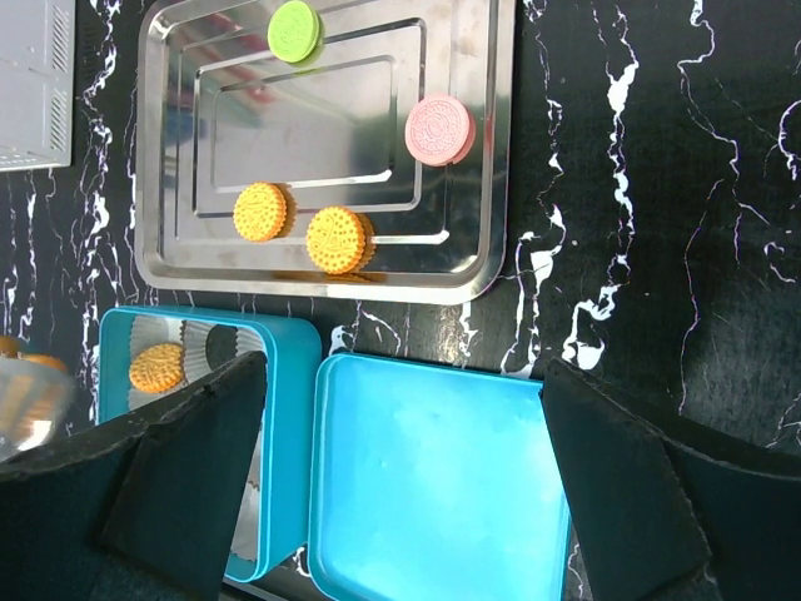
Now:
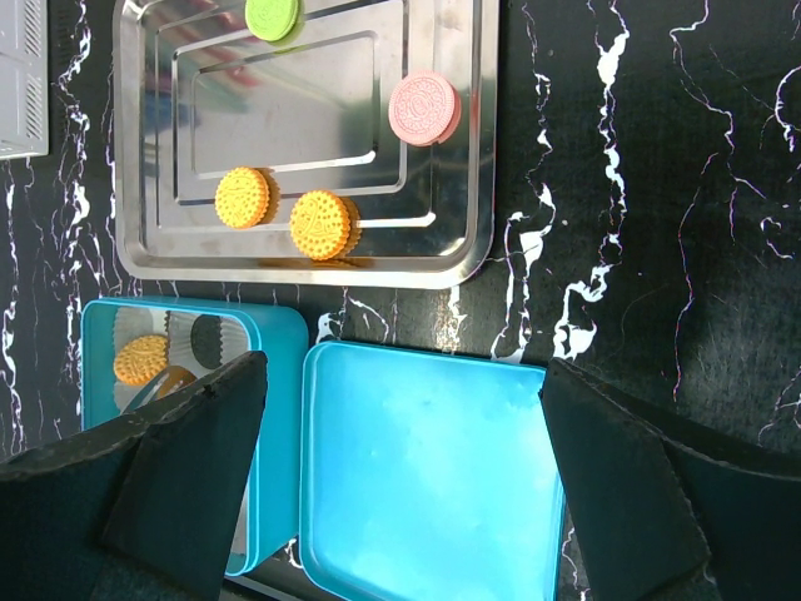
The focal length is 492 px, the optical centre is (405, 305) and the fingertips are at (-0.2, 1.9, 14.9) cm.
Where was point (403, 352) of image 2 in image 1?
[414, 365]
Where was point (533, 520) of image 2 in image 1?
[539, 533]
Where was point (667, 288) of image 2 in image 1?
[673, 308]
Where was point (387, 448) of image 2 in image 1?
[397, 459]
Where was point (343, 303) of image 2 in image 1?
[356, 316]
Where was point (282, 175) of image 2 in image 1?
[299, 191]
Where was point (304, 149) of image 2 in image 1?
[322, 166]
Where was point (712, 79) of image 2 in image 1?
[718, 109]
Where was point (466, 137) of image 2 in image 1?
[479, 158]
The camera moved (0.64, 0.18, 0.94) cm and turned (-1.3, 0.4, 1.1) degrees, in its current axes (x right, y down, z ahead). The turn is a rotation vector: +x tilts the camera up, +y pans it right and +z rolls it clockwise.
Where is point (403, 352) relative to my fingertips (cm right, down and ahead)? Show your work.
Same point in image 1: (414, 365)
Lens distortion: small
With the camera's turn undone = (414, 365) rotated by (1.3, -0.4, -1.1) degrees = (412, 354)
Shift in x = 412 − 403 = 9 px, too small to triangulate
Depth ≈ 32.4 cm
Right of the camera = (x − centre x) × depth ÷ focal length = (403 − 405) × 32.4 ÷ 492 = -0.1 cm
Down from the camera = (y − centre y) × depth ÷ focal length = (352 − 305) × 32.4 ÷ 492 = 3.1 cm
From the fingertips = (right, down, depth) − fingertips = (-0.1, 3.1, 32.4) − (-0.2, 1.9, 14.9) = (0.1, 1.2, 17.5) cm
Would closing now pinch that exact spot? no
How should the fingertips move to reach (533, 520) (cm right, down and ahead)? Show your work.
Same point in image 1: (539, 533)
Lens distortion: small
With the camera's turn undone = (539, 533) rotated by (1.3, -0.4, -1.1) degrees = (538, 517)
Shift in x = 538 − 533 = 5 px, too small to triangulate
Depth ≈ 29.9 cm
Right of the camera ≈ 7.9 cm
Down from the camera ≈ 13.2 cm
From the fingertips = (right, down, depth) − fingertips = (7.9, 13.2, 29.9) − (-0.2, 1.9, 14.9) = (8.1, 11.3, 15.0) cm
Would closing now pinch that exact spot? no
